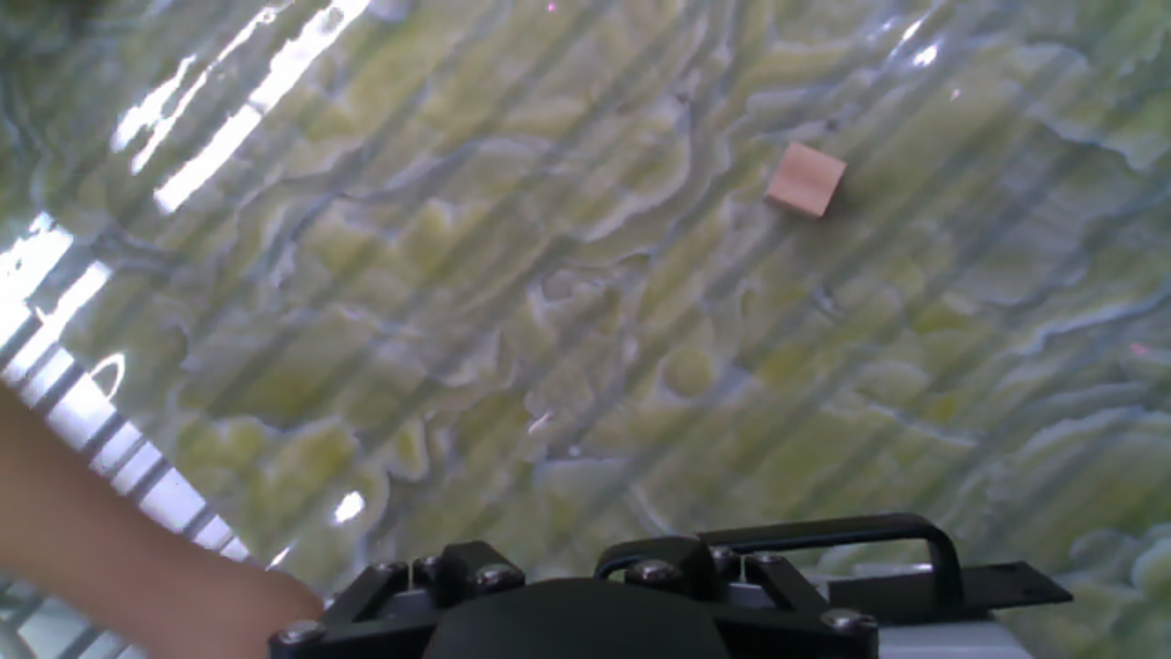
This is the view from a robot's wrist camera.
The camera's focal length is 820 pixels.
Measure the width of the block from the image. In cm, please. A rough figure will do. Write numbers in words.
Three centimetres.
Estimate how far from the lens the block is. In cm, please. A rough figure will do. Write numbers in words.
Forty-three centimetres.
